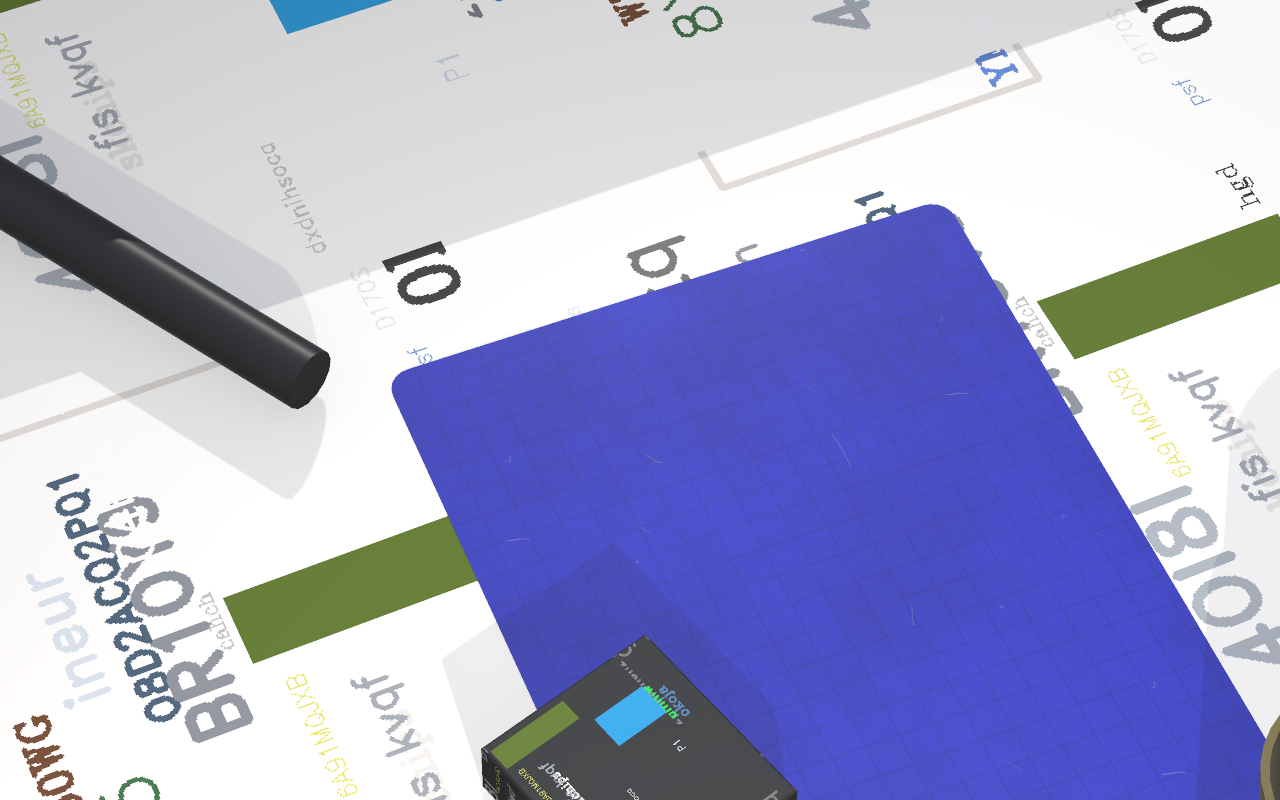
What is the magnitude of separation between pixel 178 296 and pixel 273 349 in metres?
0.04

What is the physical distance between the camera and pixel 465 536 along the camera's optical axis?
4.286 feet

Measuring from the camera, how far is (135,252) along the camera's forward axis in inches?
53.19

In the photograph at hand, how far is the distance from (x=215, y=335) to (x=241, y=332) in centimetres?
1.1

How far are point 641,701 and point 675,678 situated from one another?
0.60 inches

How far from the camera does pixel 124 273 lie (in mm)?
1348

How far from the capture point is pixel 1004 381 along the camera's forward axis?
1352 mm

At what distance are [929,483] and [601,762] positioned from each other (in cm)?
18.6

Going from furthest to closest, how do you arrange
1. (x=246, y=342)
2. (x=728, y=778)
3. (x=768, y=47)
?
(x=768, y=47) > (x=246, y=342) > (x=728, y=778)

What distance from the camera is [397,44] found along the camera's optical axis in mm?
1449

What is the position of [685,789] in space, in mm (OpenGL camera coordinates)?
(16, -134, -1213)

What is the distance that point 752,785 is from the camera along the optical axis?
1.21 m

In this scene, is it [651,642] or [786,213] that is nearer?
[651,642]

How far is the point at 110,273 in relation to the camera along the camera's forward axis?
1350 mm

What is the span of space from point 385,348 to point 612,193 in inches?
4.59

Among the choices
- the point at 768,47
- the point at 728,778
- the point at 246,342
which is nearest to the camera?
the point at 728,778

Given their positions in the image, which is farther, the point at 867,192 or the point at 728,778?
the point at 867,192

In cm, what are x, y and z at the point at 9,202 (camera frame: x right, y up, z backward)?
(-24.4, 7.6, -136.7)

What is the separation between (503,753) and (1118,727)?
0.22 m

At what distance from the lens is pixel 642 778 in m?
1.22

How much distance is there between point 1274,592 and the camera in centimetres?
129.7

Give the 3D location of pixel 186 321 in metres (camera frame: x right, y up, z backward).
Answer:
(-0.172, 0.030, -1.338)
